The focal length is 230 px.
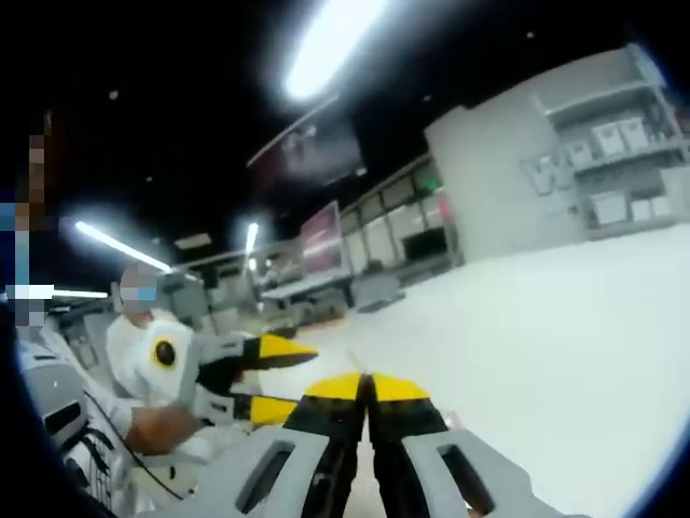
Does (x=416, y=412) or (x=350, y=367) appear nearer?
(x=416, y=412)

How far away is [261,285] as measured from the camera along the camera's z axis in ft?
14.644

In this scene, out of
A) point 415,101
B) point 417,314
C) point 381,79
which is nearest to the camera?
point 417,314

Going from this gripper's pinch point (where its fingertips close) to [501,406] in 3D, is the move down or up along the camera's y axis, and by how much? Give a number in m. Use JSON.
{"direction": "down", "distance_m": 0.064}

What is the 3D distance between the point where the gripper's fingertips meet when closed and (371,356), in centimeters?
23.9

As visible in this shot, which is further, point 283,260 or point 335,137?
point 283,260

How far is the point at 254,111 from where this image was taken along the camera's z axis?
1988mm

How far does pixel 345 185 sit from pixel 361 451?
742 millimetres

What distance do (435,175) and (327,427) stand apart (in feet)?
12.663

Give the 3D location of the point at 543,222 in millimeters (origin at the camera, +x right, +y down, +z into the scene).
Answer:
(2195, -528, 2037)

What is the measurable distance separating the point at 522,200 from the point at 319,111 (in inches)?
104.02

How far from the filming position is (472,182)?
8.919 ft

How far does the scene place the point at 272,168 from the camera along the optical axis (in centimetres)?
88.1

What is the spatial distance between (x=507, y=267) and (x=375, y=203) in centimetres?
402.3

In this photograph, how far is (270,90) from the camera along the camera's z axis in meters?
1.779

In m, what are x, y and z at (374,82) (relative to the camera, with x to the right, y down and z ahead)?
(0.188, -2.296, 2.162)

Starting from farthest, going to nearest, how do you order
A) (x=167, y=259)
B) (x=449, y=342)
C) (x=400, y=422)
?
(x=167, y=259) > (x=449, y=342) > (x=400, y=422)

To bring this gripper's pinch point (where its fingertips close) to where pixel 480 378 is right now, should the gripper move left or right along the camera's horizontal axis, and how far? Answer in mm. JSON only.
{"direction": "right", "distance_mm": 117}

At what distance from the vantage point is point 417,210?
382.4cm

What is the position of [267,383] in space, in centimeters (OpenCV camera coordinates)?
(-14.4, 18.3, 30.6)

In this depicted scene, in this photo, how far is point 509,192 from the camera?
92.08 inches

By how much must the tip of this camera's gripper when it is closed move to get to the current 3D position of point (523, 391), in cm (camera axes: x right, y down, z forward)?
(13.7, 5.7, 1.8)

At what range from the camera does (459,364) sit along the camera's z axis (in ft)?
0.800

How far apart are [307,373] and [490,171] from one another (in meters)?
3.158

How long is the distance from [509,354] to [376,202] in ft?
15.020

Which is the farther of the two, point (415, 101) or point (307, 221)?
point (415, 101)

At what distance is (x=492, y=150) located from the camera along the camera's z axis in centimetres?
238.0
